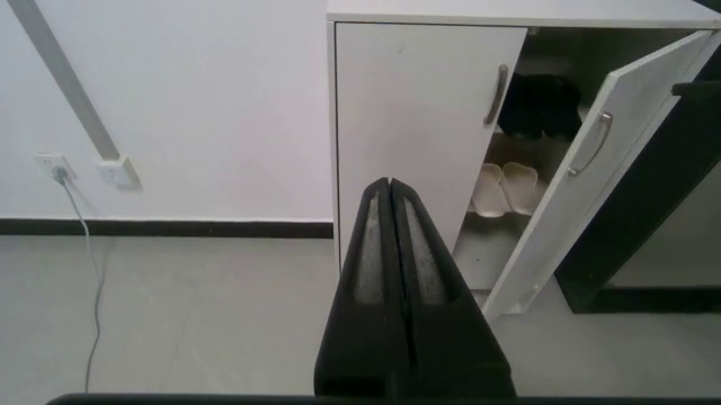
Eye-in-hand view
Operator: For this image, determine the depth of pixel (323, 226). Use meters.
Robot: It's roughly 1.168 m from the lens.
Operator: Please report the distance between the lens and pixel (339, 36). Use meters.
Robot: Close to 0.457 m.
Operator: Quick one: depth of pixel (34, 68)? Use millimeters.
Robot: Maybe 791 mm.
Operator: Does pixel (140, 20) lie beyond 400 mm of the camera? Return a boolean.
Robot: true
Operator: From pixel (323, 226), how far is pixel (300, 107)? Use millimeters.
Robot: approx 425 mm
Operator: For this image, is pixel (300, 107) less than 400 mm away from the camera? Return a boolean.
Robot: false
